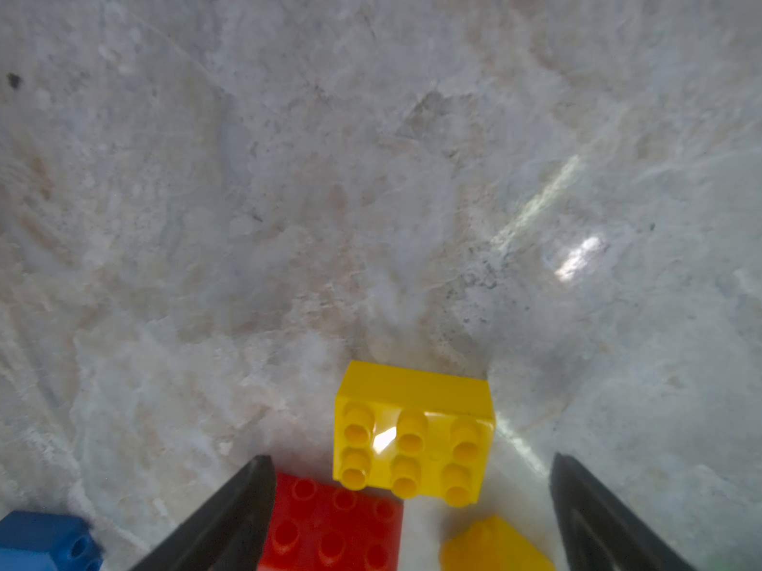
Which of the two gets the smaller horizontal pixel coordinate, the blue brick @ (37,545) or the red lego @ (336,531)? the blue brick
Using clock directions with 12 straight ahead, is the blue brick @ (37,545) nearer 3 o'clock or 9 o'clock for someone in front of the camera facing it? 3 o'clock
